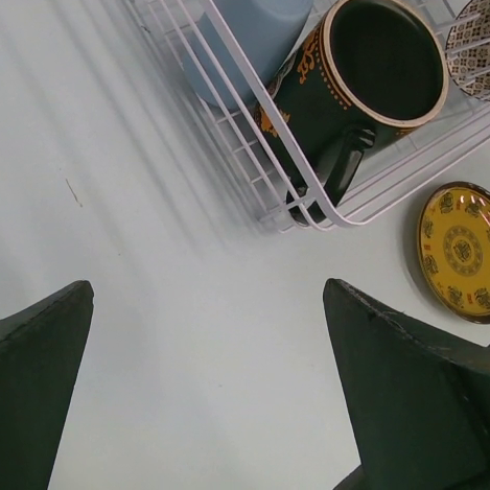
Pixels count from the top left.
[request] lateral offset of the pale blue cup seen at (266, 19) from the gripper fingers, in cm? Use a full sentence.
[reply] Measured left/right from the fingertips, the pale blue cup seen at (266, 19) sits 3.8 centimeters to the right.
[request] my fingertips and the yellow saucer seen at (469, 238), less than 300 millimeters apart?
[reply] No.
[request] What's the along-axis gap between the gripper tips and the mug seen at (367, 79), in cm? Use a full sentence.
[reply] Depth-wise, along the approach, the mug seen at (367, 79) lies in front of the fingers by 17.0 centimeters.
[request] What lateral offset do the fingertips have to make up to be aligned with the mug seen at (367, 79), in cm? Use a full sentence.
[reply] The arm's lateral step to align the jaws with the mug seen at (367, 79) is 10.5 centimeters to the right.
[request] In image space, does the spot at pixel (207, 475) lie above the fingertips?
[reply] No.
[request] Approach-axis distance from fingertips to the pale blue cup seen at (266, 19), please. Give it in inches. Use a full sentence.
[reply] Along where the gripper points, the separation between its tips and the pale blue cup seen at (266, 19) is 7.5 inches.
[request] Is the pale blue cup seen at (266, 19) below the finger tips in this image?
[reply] No.
